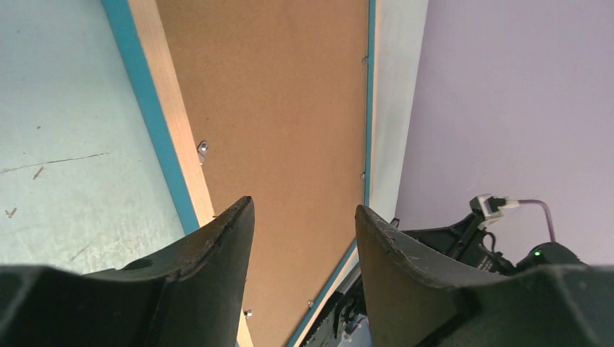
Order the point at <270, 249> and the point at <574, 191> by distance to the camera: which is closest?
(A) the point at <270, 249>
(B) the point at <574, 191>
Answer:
A
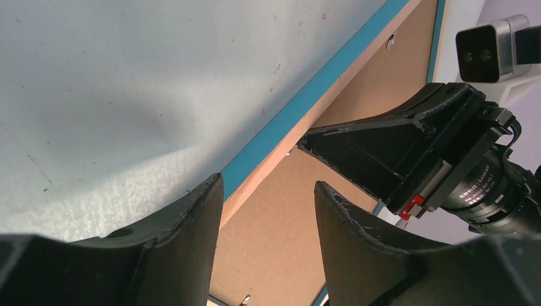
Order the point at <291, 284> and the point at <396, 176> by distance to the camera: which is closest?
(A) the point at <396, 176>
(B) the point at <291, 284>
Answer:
A
